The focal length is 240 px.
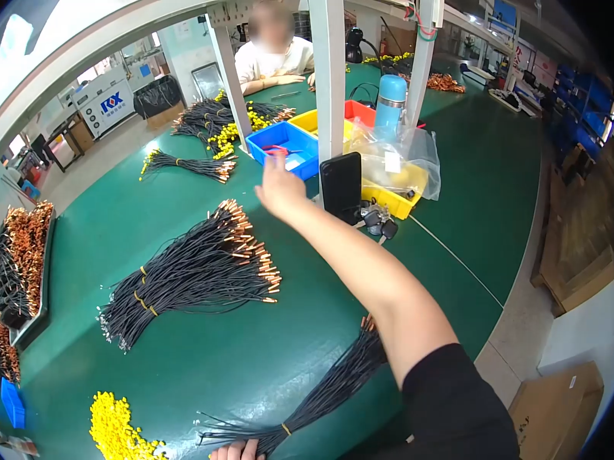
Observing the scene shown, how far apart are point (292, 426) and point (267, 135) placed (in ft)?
2.234

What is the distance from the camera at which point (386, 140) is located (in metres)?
0.496

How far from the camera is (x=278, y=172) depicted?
398mm

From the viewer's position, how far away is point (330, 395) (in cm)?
28.6

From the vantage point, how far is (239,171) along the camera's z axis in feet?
1.992

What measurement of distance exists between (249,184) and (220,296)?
0.302 metres

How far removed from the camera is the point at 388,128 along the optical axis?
1.597ft

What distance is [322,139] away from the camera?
354mm

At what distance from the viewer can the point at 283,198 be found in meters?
0.363

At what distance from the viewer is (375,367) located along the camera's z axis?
12.38 inches

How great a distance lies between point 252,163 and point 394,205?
15.41 inches

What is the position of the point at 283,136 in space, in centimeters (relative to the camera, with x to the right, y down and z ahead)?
(-6.6, -27.9, 66.0)

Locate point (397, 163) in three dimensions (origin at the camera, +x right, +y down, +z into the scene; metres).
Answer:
(0.202, -0.148, 0.482)

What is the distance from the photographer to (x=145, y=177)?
647 mm

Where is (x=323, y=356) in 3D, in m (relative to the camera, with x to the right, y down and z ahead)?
(0.030, 0.207, 0.347)
